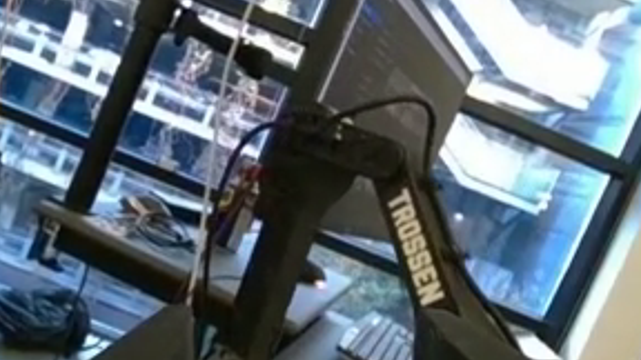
Is the camera closer to point column 584, row 341 than to point column 452, row 265?
Options: No | Yes
No
Point column 515, row 127 and point column 136, row 52: which is further from the camera?
Options: point column 515, row 127 | point column 136, row 52
point column 515, row 127
what is distance of point column 604, row 3 to the camera
Options: 3.70 m | 1.83 m | 0.91 m | 7.47 m
3.70 m
distance camera point column 30, row 134
Options: 2.24 m | 3.37 m
3.37 m
